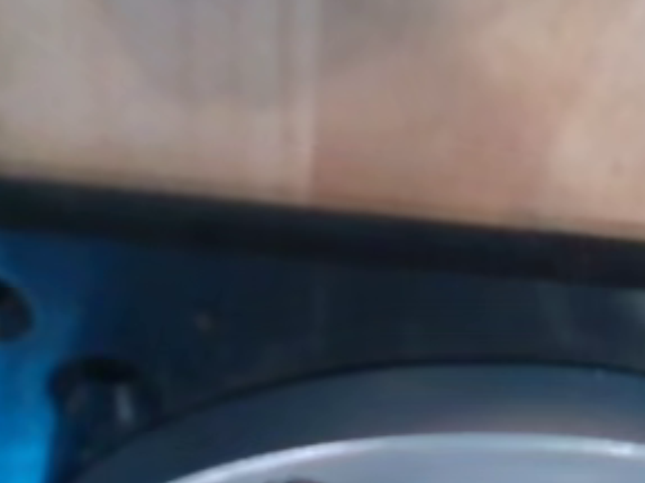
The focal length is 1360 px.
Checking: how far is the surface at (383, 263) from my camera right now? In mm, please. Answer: Maybe 129mm.
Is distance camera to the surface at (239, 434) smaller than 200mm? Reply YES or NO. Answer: YES
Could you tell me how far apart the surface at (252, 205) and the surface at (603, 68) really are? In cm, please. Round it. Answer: 4cm or so.
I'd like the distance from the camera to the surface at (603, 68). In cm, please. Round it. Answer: Its depth is about 12cm.
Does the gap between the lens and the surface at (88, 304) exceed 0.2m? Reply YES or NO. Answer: NO
